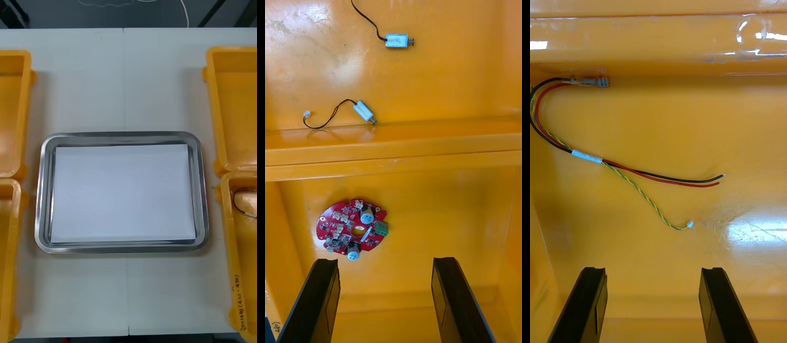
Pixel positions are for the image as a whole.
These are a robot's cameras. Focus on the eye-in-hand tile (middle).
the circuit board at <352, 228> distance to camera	271 millimetres
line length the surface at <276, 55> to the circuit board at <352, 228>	213 millimetres
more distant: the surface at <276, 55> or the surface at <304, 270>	the surface at <304, 270>
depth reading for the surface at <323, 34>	206 millimetres
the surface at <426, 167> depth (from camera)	188 millimetres
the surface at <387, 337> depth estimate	316 millimetres
